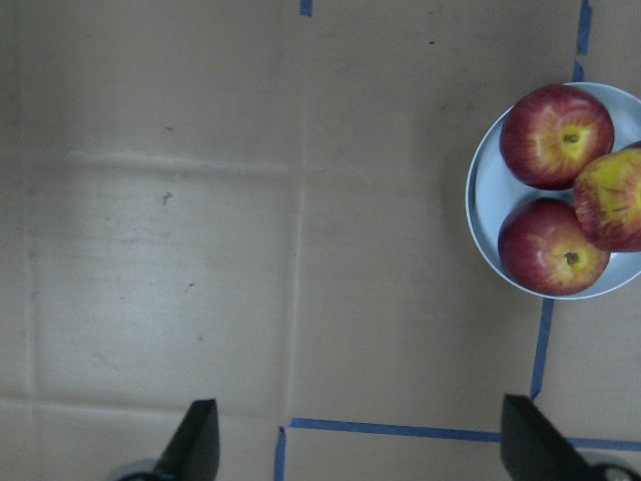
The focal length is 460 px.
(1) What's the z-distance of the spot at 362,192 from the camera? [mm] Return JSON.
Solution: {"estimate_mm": 409}
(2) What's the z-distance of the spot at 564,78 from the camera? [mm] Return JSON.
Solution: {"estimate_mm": 392}
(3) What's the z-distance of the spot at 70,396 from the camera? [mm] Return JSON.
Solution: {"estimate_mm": 442}
